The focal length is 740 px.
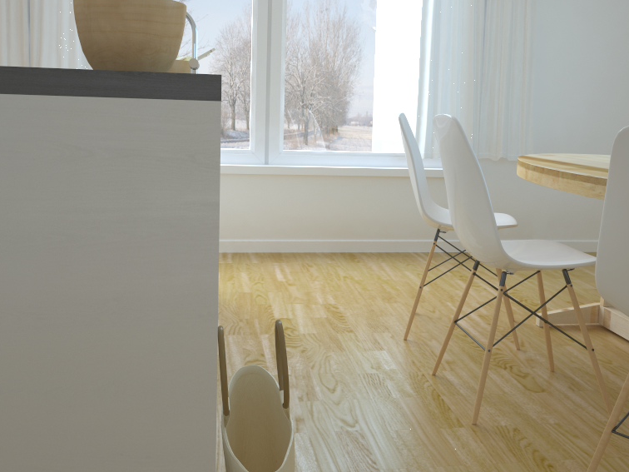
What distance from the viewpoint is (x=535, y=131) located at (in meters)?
4.76

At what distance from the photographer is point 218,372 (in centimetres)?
256

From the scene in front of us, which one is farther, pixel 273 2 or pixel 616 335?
pixel 273 2

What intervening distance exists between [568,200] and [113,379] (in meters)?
4.24

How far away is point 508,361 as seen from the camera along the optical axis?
2.73m

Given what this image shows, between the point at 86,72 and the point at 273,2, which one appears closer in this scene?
the point at 86,72

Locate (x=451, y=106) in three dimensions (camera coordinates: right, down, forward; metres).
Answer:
(0.86, -0.81, 4.54)

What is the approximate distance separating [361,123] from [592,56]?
1.60 m

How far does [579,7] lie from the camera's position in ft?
15.3

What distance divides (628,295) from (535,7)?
344 centimetres

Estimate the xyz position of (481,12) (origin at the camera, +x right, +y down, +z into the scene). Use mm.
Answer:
(1036, -1390, 4464)

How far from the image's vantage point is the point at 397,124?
472 cm

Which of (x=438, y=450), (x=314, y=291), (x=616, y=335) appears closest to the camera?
(x=438, y=450)

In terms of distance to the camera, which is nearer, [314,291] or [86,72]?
[86,72]

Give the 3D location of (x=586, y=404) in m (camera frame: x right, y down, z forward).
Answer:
(0.87, 0.53, 2.35)

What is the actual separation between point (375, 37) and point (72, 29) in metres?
1.82

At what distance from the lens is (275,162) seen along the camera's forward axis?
462 cm

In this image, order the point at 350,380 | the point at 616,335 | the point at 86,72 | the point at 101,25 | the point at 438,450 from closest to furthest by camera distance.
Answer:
the point at 86,72 → the point at 101,25 → the point at 438,450 → the point at 350,380 → the point at 616,335

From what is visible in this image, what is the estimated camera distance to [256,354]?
275 centimetres

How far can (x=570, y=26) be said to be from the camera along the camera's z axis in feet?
15.3

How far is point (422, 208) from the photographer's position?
2.85m

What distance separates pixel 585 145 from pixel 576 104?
281 mm

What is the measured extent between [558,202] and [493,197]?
1.50ft
